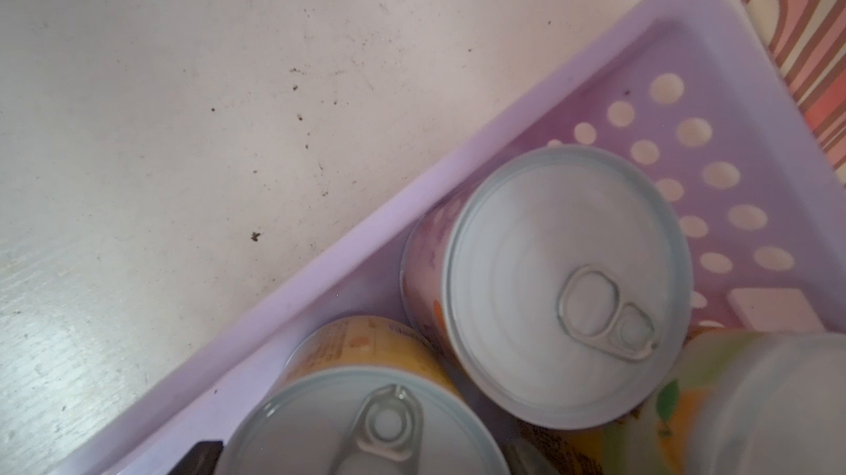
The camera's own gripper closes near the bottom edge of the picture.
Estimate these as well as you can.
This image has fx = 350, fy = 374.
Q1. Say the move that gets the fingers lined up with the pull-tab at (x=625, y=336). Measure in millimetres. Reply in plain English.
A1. Lining up the fingers on the pull-tab at (x=625, y=336) means moving them 69 millimeters to the right and 28 millimeters up.

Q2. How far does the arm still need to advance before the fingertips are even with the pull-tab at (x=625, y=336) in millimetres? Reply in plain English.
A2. To be level with the pull-tab at (x=625, y=336), the gripper must still advance 15 millimeters.

